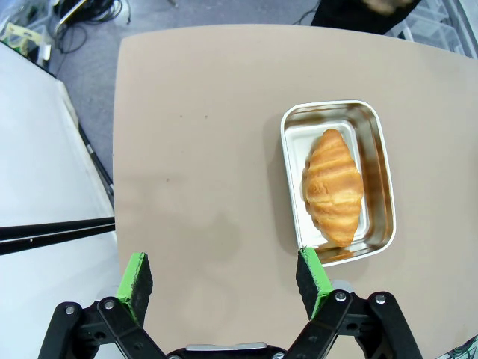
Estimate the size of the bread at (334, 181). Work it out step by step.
True span ≈ 14.2 cm
Edge pixels: (334, 129), (334, 244)
Span in pixels = 244 − 129 = 115 px
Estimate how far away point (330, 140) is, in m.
0.310
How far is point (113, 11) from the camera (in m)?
1.248
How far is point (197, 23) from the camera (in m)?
1.246
